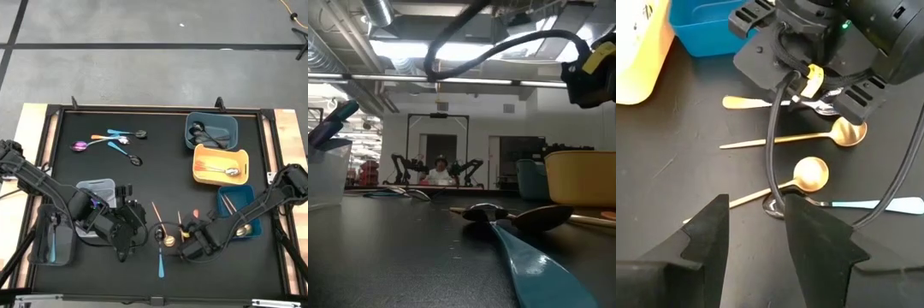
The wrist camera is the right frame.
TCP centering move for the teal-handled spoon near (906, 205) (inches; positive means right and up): 6.8, -3.6
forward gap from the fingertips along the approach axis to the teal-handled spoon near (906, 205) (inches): 6.2
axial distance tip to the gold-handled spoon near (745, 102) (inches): 11.1
